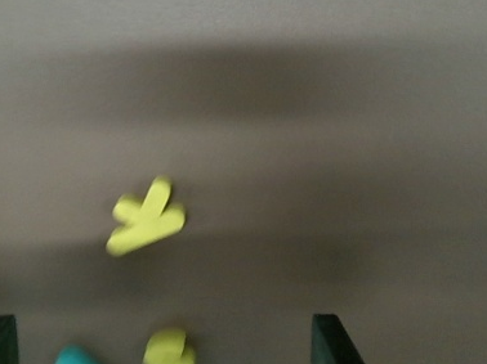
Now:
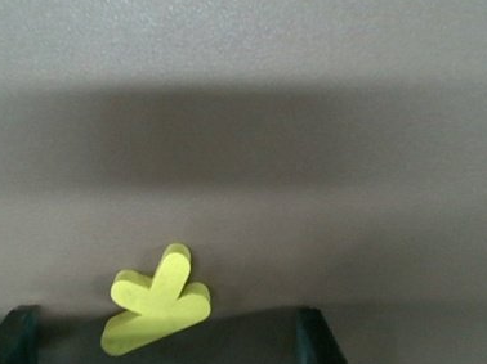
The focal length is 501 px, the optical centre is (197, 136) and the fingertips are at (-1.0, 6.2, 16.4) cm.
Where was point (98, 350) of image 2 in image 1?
[104, 252]
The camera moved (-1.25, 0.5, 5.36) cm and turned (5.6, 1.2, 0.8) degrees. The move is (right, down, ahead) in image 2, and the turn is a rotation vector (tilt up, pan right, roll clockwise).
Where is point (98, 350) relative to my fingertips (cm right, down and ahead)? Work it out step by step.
In image 1: (104, 252)
Lens distortion: small
Corrected for the turn = (104, 252) rotated by (-5.6, -1.2, -0.8) degrees = (92, 307)
Disparity in y = 307 − 350 = -43 px
Pixels from centre = 307 − 136 = 171 px
Depth = (focal length × move down − pixels from centre × move ahead) / disparity = (501 × 0.5 − 171 × 5.36) / (-43) = (250.5 − 916.56) / (-43) = -666.06 / (-43) = 15.5 cm
Right of the camera = (x − centre x) × depth / focal length = (98 − 197) × 15.5 / 501 = -3.1 cm
Down from the camera = (y − centre y) × depth / focal length = (350 − 136) × 15.5 / 501 = 6.6 cm
Offset = (right, down, depth) − fingertips = (-3.1, 6.6, 15.5) − (-1.0, 6.2, 16.4) = (-2.1, 0.4, -0.9) cm
Between the fingers? maybe
